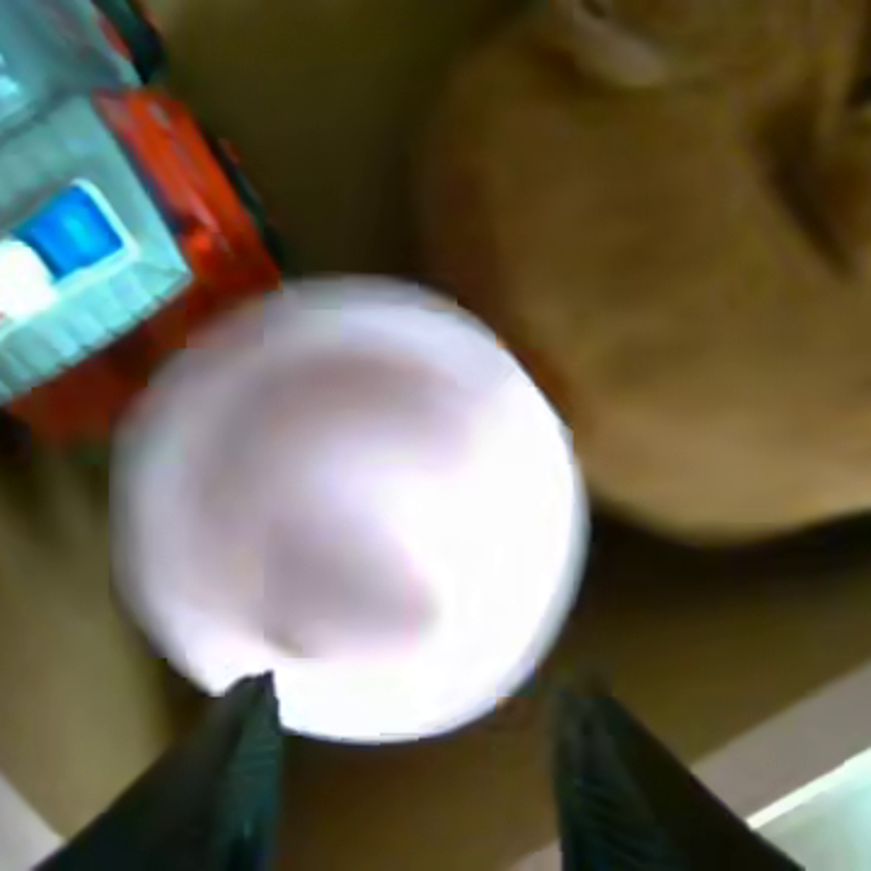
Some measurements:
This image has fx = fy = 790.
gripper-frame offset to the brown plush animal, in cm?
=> 4.0 centimetres to the right, then 5.0 centimetres up, then 4.9 centimetres forward
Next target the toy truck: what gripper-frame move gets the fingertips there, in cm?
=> 4.0 centimetres to the left, then 4.9 centimetres up, then 3.4 centimetres forward
